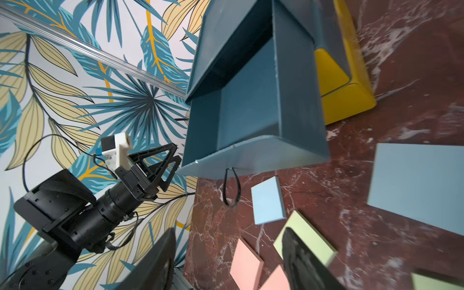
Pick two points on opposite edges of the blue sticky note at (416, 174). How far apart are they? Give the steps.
Real span ≈ 7.8 cm
Endpoints: (415, 219), (418, 144)
Apparent span = sqrt((418 - 415)^2 + (219 - 144)^2) = 75 px
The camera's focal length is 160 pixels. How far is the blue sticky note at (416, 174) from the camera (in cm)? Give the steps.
Depth = focal length * real span / apparent span = 160 * 7.8 / 75 = 16.6 cm
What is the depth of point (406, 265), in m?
0.176
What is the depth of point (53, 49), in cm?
61.5
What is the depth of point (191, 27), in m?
0.570
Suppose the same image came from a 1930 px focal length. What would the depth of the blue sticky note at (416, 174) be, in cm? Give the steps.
Depth = focal length * real span / apparent span = 1930 * 7.8 / 75 = 200.7 cm
